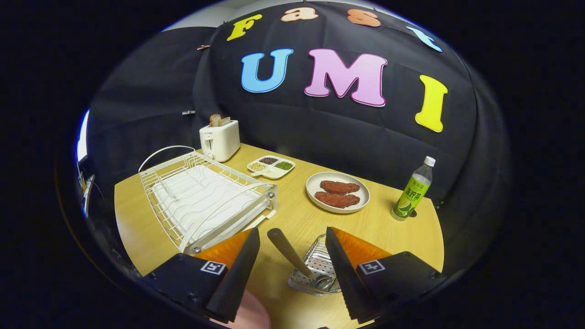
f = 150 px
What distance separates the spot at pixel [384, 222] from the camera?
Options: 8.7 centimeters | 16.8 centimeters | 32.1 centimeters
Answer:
32.1 centimeters
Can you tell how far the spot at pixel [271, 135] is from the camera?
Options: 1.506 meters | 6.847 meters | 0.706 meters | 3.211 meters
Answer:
0.706 meters
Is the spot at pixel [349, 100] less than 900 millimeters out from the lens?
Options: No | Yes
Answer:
Yes
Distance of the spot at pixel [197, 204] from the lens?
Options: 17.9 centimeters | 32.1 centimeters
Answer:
32.1 centimeters
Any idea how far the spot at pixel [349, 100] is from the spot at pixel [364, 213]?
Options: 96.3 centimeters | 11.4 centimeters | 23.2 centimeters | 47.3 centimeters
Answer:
47.3 centimeters
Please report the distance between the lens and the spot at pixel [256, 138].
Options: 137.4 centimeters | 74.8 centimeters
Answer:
74.8 centimeters
